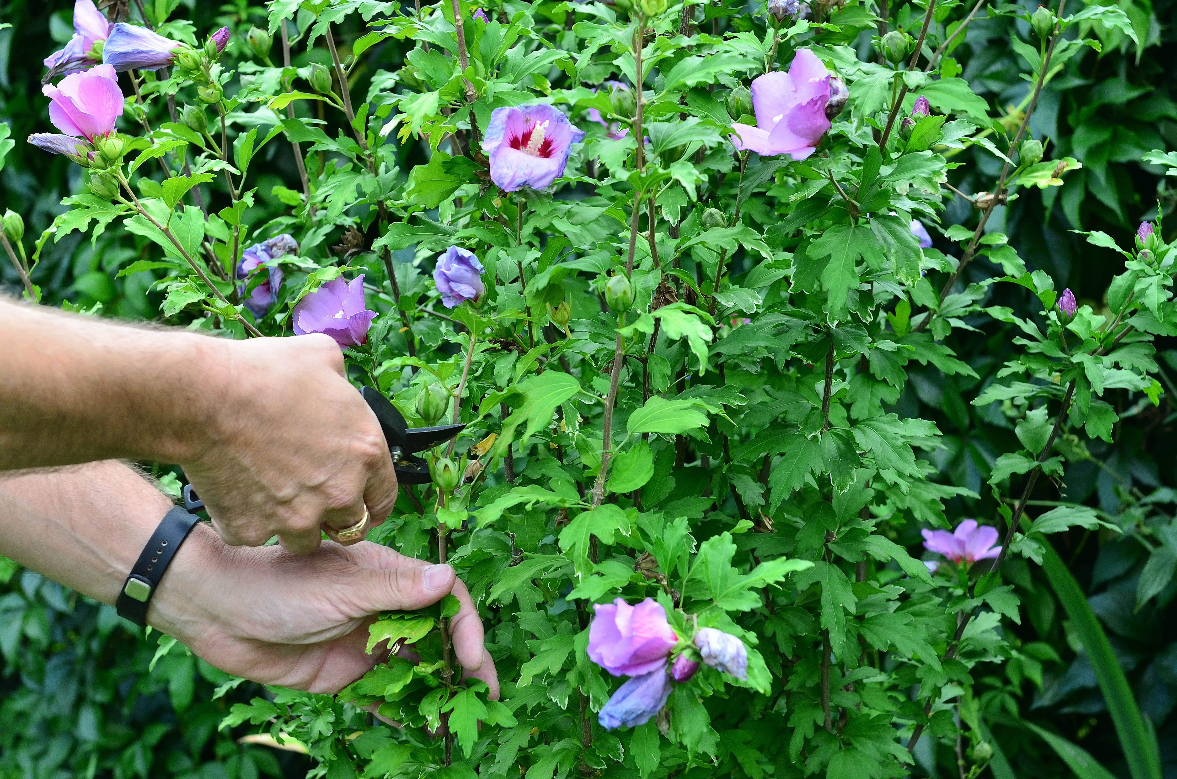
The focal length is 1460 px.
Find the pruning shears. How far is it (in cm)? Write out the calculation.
Location: (396, 441)
Opposite edges: (184, 493), (464, 425)
Span in pixels = √((464 - 184)² + (493 - 425)²) = 288 px
True span ≈ 14.8 cm
Depth = focal length · true span / span in pixels = 1460 · 14.8 / 288 = 75.0 cm
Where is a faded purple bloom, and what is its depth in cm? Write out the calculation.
Location: (788, 110)
Opposite edges: (760, 154), (821, 60)
Span in pixels = √((821 - 760)² + (154 - 60)²) = 112 px
True span ≈ 5.5 cm
Depth = focal length · true span / span in pixels = 1460 · 5.5 / 112 = 71.7 cm
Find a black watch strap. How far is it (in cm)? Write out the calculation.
Location: (153, 565)
Opposite edges: (124, 618), (184, 510)
Span in pixels = √((184 - 124)² + (618 - 510)²) = 124 px
True span ≈ 7.2 cm
Depth = focal length · true span / span in pixels = 1460 · 7.2 / 124 = 84.8 cm
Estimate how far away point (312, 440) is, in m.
0.704
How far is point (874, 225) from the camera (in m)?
0.752
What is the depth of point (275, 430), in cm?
69.6
